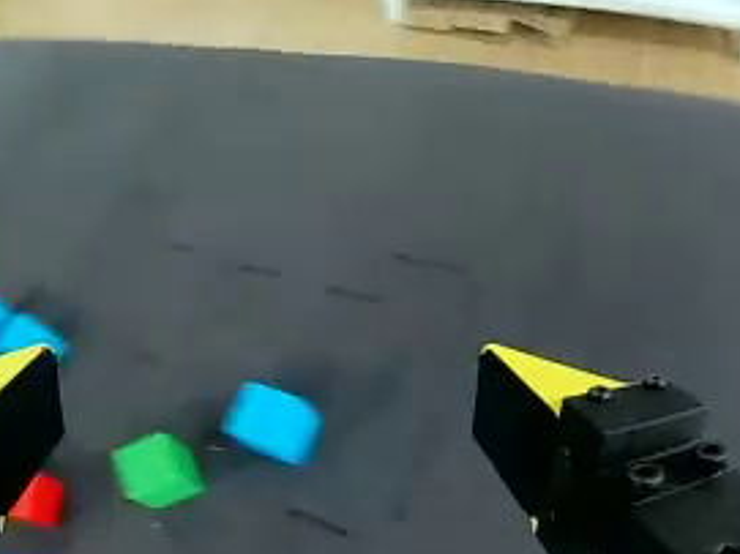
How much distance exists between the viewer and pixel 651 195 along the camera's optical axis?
13.25 inches

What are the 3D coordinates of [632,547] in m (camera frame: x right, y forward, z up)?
(0.033, 0.061, -0.035)

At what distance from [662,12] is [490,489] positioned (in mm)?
1489

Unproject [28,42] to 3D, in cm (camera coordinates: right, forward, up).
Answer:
(-46.0, 63.3, 30.3)

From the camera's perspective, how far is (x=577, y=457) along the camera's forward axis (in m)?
0.08

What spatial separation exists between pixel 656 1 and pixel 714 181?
4.189 ft

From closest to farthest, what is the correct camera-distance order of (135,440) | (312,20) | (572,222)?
(135,440)
(572,222)
(312,20)

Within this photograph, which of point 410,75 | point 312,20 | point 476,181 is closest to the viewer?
point 476,181

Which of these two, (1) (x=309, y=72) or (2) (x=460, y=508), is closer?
(2) (x=460, y=508)

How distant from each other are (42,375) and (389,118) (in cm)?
35.7

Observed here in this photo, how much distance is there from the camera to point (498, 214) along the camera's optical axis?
355mm

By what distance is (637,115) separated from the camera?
0.37 meters

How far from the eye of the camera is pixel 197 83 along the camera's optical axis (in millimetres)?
492

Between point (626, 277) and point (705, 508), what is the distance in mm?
275

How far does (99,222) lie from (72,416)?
164 millimetres

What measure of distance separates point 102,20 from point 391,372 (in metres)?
2.47

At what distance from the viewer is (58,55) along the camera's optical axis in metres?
0.59

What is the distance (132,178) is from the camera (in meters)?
0.44

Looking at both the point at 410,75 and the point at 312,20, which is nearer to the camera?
the point at 410,75

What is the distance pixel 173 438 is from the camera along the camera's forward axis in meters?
0.31

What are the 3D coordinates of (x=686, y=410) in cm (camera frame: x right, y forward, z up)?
(4.6, 7.4, -2.2)

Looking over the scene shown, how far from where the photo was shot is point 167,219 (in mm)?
405

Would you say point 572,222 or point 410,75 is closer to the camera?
point 572,222
